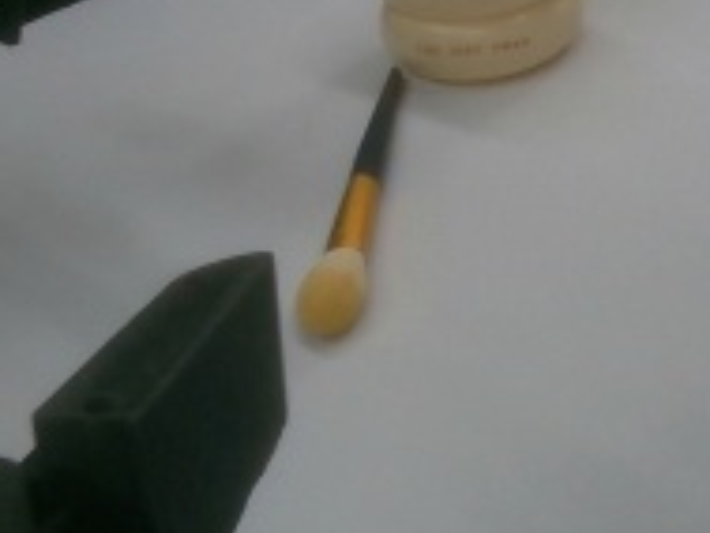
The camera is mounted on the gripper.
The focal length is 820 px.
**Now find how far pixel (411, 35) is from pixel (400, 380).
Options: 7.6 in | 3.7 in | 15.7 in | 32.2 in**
7.6 in

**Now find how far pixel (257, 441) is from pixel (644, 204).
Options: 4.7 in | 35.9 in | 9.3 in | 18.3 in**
9.3 in

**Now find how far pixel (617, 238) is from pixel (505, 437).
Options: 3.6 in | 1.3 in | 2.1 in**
3.6 in

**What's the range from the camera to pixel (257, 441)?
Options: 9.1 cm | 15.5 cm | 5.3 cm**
9.1 cm

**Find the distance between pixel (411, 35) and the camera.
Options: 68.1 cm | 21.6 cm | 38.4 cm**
38.4 cm

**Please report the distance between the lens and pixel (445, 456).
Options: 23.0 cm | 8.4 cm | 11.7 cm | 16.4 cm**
23.0 cm

